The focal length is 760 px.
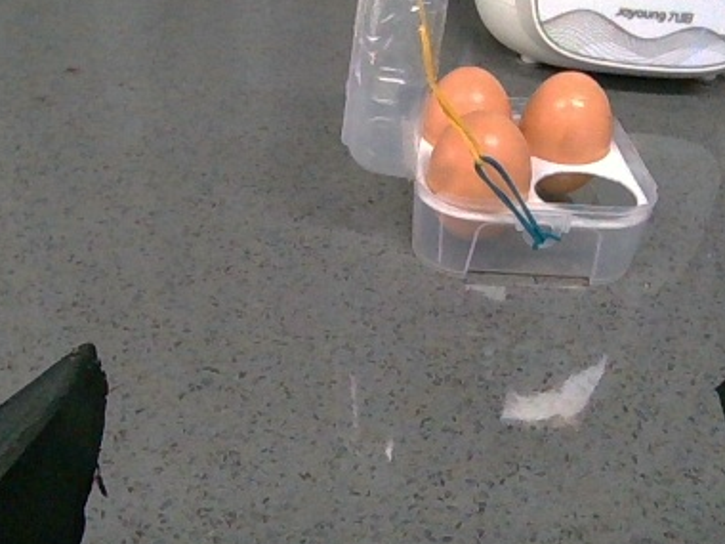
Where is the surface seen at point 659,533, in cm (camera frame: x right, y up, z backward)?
(8.5, -7.5, -22.6)

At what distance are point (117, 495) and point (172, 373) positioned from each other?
5.1 centimetres

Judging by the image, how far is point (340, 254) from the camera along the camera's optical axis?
32.6 centimetres

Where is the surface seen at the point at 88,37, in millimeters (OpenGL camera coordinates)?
(-194, 166, -523)

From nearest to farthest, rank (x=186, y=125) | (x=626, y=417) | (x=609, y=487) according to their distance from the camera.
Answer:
(x=609, y=487)
(x=626, y=417)
(x=186, y=125)

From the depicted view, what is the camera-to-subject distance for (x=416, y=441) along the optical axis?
0.247 meters

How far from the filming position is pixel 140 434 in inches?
9.58

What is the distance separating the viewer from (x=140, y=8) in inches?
22.90

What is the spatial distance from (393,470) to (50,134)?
27.7 centimetres

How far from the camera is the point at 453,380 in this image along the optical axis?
270 millimetres

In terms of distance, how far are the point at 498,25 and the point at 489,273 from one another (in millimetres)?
250

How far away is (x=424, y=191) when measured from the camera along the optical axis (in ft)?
1.018

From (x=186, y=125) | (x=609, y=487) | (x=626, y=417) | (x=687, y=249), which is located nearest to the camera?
(x=609, y=487)

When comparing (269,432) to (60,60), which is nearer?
(269,432)

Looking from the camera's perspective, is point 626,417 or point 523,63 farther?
point 523,63

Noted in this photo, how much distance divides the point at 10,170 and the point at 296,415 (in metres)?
0.214

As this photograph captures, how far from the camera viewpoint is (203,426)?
0.247 m

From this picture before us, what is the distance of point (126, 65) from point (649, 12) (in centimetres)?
32.9

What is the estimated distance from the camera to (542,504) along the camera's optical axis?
231 millimetres

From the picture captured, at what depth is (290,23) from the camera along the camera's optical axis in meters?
0.570

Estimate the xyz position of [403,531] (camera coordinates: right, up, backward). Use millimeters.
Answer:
(11, -73, -221)

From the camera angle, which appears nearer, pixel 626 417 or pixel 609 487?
pixel 609 487

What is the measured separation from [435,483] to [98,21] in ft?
1.504
